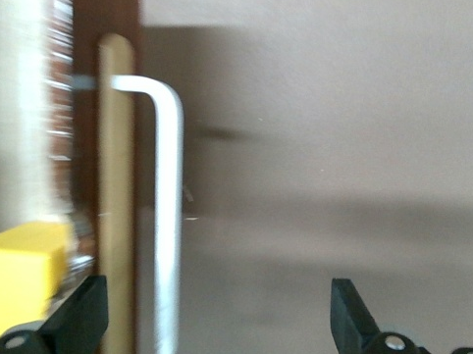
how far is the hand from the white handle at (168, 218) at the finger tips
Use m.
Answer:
Around 0.048 m
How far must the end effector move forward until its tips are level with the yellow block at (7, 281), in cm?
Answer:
Around 2.7 cm
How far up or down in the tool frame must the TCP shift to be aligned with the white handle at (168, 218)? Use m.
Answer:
0.021 m up
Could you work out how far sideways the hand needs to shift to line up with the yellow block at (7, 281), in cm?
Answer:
11.0 cm to the left
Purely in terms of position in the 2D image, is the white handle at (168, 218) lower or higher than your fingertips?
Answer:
Higher
